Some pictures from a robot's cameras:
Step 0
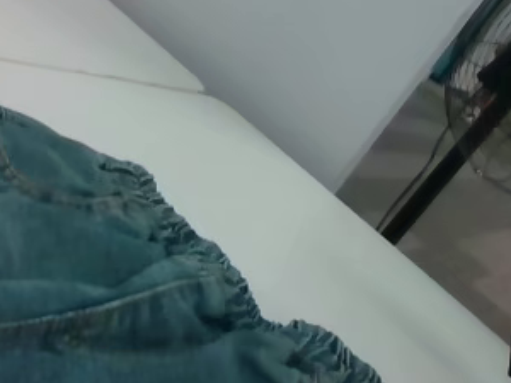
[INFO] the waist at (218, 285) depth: 0.510 metres
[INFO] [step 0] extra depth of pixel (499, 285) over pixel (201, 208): 2.939 metres
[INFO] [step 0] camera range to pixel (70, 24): 0.882 metres
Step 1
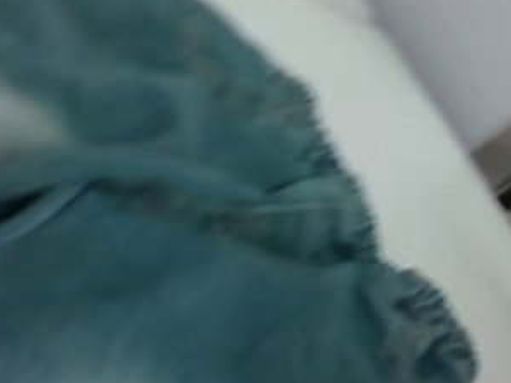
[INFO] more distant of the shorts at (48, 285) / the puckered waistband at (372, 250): the puckered waistband
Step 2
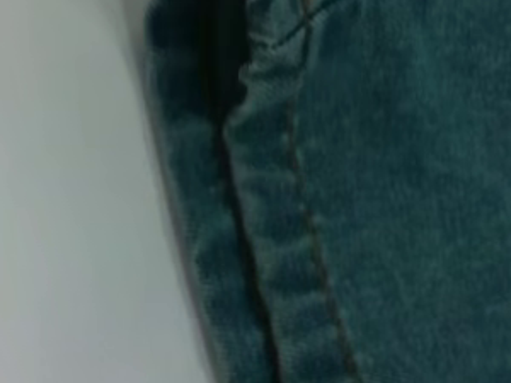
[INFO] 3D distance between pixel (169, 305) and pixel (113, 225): 0.018 metres
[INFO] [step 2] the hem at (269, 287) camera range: 0.200 metres
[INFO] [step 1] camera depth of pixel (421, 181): 0.807 metres
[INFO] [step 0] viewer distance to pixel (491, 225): 4.144 metres
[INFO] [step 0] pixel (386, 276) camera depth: 0.819 metres
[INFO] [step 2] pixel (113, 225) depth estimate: 0.187 metres
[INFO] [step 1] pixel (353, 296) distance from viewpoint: 0.519 metres
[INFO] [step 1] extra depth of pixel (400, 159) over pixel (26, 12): 0.349 metres
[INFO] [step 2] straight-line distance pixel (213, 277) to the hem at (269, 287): 0.012 metres
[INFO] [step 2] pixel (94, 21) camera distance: 0.195 metres
